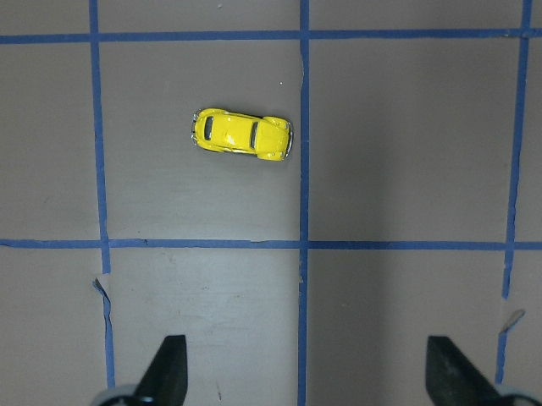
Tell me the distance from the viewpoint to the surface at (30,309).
0.482 m
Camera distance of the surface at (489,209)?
0.454 m
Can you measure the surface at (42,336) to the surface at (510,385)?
0.579 m
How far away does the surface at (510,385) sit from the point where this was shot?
0.475 m
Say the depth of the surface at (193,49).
0.445 m
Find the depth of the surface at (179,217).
0.465 m
